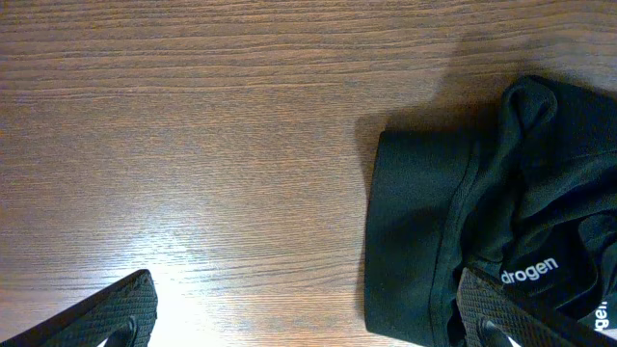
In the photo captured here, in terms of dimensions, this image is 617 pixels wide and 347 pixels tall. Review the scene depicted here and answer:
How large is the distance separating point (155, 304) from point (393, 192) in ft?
0.548

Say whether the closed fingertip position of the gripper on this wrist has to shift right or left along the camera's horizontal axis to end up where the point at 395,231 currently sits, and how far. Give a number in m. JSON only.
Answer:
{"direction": "right", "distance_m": 0.064}

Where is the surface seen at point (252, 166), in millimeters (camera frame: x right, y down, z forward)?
(-42, -6, 233)

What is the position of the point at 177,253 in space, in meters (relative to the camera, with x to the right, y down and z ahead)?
(-0.110, 0.067, 0.261)

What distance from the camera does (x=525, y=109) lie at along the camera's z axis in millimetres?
197

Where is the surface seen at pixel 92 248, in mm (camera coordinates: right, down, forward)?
(-182, 62, 260)

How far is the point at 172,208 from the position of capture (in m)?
0.246

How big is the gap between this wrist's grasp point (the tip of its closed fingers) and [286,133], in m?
0.143

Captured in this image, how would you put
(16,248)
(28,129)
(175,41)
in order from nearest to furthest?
(175,41) → (28,129) → (16,248)

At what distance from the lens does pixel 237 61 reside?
0.676 ft

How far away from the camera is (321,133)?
8.78 inches

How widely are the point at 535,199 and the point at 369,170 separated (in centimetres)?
10.8

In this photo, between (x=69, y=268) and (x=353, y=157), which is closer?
(x=353, y=157)

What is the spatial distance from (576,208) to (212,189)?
0.818ft

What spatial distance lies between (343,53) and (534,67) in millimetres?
127

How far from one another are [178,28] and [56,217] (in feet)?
0.602

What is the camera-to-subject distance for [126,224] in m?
0.252

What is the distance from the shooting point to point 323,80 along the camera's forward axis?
0.689ft

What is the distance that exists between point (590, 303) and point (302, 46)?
279 millimetres

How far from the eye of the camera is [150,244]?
10.18 inches

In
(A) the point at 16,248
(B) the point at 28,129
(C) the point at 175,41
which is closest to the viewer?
(C) the point at 175,41

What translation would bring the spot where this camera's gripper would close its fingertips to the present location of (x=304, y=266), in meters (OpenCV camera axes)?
(-0.003, 0.044, 0.169)

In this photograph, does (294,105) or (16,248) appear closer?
(294,105)

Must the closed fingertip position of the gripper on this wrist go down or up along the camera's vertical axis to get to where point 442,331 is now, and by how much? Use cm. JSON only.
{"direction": "down", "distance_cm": 8.3}

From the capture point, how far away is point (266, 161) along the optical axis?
0.231 m

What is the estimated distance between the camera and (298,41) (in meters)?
0.201

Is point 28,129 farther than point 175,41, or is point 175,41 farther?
point 28,129
